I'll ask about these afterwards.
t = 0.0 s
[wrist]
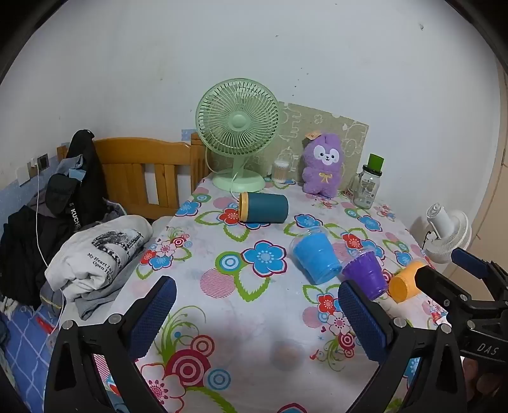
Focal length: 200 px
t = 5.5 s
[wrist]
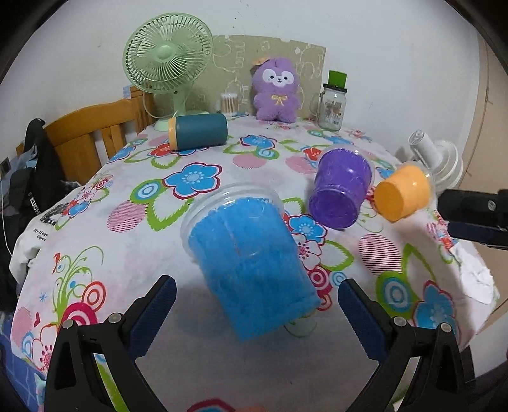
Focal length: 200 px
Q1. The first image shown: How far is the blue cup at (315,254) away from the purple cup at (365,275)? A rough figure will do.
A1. Roughly 4 in in a straight line.

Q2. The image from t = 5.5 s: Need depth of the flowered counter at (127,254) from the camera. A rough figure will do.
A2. I'd estimate 6 in.

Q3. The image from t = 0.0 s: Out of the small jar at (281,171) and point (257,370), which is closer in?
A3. Should be point (257,370).

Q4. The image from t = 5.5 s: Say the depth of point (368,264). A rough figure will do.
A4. It's about 7 in away.

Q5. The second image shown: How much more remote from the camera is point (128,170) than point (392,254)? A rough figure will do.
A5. Around 4 in deeper.

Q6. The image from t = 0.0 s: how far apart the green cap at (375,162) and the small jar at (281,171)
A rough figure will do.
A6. Roughly 13 in.

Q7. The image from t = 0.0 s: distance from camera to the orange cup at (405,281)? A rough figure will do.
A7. 10 in from the camera.

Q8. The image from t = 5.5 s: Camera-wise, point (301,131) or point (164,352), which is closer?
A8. Point (164,352) is closest.

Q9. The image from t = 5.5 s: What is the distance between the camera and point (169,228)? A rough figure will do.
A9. The camera is 7 in from point (169,228).

